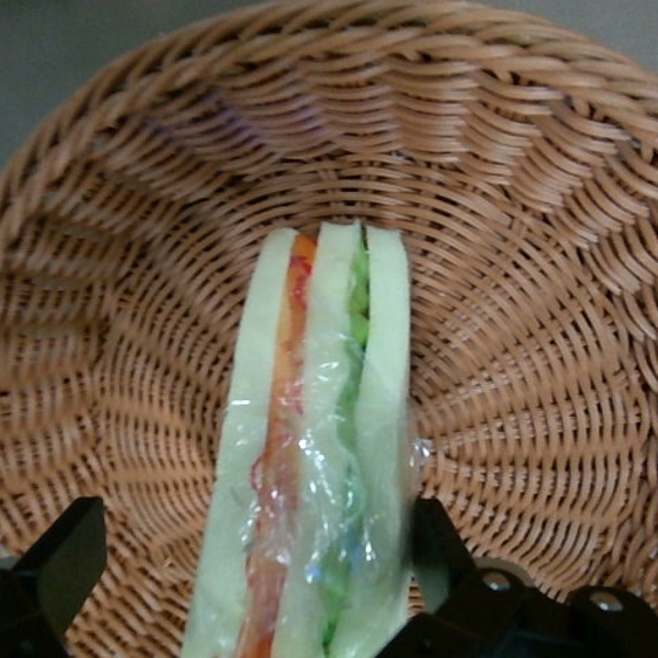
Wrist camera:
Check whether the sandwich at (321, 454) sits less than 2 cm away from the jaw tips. no
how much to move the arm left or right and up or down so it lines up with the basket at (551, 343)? right: 10.3 cm / up: 4.3 cm
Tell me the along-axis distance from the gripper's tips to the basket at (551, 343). roughly 4.1 cm
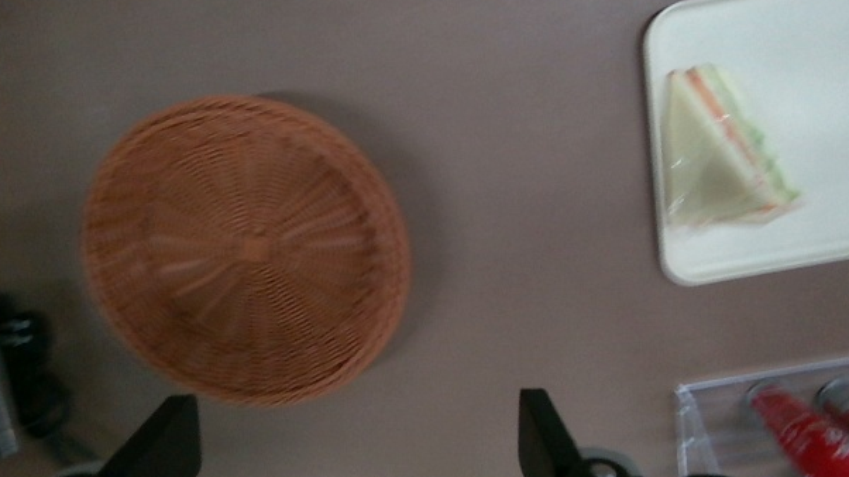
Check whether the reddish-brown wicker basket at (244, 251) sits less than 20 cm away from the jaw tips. no
